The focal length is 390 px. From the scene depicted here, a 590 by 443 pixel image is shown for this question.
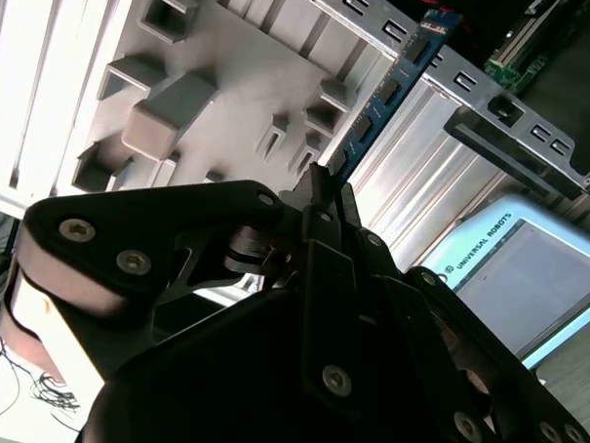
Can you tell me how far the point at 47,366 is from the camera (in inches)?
3.39

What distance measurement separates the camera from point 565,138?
0.203 metres

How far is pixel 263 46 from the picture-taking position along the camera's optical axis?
33.2 centimetres

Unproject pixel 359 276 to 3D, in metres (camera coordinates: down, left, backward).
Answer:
(0.016, -0.019, -0.112)

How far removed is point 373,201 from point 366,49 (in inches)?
6.05

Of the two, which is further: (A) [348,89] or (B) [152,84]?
(A) [348,89]

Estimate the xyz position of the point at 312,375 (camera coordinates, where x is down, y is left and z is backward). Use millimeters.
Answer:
(26, -3, -65)

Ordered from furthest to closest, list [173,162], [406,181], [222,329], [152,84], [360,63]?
[406,181] → [173,162] → [360,63] → [152,84] → [222,329]

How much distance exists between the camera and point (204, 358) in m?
0.067

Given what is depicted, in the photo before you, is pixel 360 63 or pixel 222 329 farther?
pixel 360 63

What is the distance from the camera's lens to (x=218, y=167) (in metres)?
0.389

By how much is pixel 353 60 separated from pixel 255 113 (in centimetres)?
10.1

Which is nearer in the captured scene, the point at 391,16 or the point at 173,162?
the point at 391,16

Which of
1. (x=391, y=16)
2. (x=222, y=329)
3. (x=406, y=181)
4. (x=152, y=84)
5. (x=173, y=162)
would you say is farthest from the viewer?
(x=406, y=181)

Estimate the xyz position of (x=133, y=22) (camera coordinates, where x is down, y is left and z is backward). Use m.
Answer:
(-0.167, 0.136, -0.322)

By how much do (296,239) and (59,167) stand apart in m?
0.381

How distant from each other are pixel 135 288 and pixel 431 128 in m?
0.359

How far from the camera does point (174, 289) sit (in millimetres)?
95

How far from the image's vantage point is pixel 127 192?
92 millimetres

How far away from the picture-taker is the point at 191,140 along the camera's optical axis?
374 mm

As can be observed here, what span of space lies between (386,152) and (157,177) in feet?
0.757

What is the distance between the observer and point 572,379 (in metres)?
1.843

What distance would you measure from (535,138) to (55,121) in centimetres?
40.3
